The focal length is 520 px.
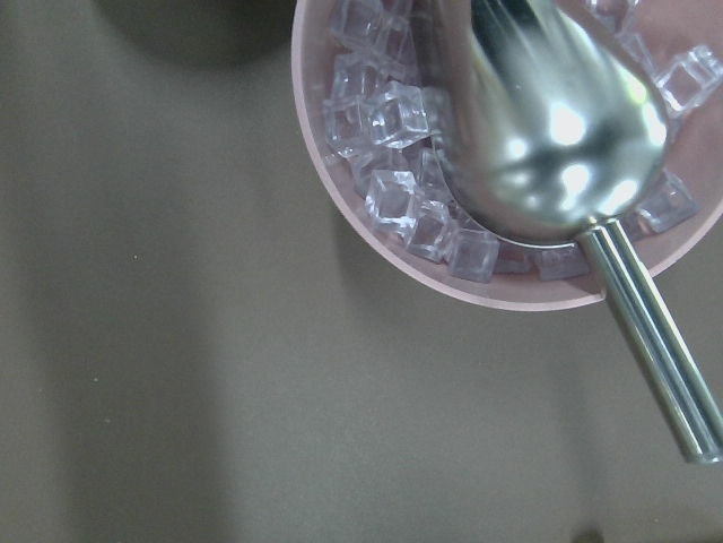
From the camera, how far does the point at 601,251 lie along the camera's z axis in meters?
0.209

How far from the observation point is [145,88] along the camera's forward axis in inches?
11.63

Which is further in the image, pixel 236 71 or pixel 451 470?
pixel 451 470

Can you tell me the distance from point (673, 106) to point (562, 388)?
0.171m

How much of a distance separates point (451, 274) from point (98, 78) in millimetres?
225

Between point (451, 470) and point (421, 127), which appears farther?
point (451, 470)

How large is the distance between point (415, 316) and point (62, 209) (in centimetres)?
21.3

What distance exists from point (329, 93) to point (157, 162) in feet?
0.382

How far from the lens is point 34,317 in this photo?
30.1 centimetres

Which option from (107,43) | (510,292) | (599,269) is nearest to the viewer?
(599,269)

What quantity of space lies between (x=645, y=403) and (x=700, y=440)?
0.150m

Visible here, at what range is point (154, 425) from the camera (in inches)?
12.20

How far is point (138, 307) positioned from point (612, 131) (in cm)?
26.1

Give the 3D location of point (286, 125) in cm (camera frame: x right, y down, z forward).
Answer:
(-4.4, -8.3, 30.2)

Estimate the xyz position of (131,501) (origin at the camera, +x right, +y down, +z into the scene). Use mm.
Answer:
(-139, 139, 312)

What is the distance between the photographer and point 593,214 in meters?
0.210

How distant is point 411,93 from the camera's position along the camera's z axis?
244mm

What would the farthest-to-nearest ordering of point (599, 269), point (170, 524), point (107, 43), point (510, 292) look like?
point (170, 524) → point (107, 43) → point (510, 292) → point (599, 269)

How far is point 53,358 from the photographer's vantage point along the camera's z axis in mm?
303

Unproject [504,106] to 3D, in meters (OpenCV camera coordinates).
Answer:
(0.058, -0.067, 0.216)

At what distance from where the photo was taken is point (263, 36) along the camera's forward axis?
29.7 cm

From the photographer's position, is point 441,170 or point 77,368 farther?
point 77,368

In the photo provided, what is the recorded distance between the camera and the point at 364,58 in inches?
9.79
